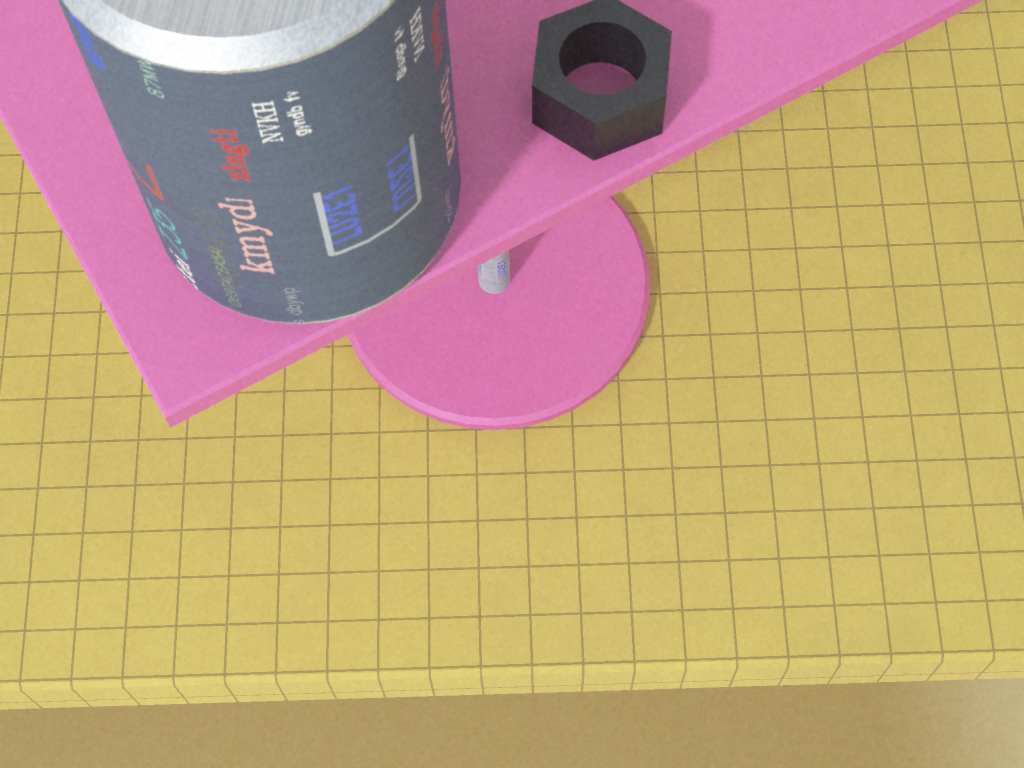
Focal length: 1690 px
Estimate depth: the nut near (600, 43). 41.6 cm
please estimate depth for pixel (4, 139) 65.5 cm
If I'm looking through this camera, how far away is pixel (917, 753)? 117.1 cm
Which one is closer up, pixel (30, 41) or pixel (124, 77)? Pixel (124, 77)
